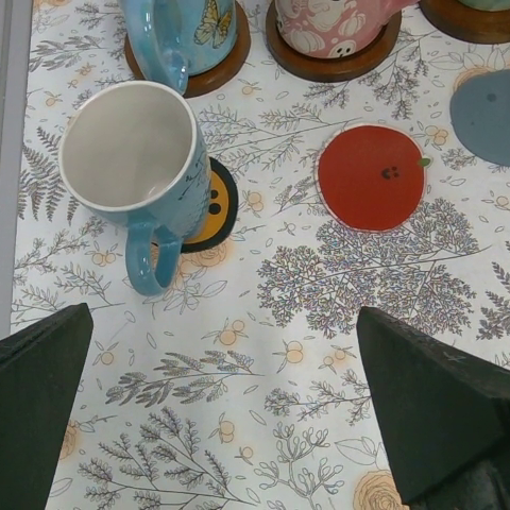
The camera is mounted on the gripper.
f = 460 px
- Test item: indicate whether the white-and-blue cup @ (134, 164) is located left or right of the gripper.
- Left
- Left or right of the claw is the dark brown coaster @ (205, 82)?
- Left
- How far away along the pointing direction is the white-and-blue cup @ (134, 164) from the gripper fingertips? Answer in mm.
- Around 172 mm
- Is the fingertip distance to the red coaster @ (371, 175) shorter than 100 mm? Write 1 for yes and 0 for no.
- 0
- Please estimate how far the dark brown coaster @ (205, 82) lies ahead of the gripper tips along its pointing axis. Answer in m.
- Around 0.273 m
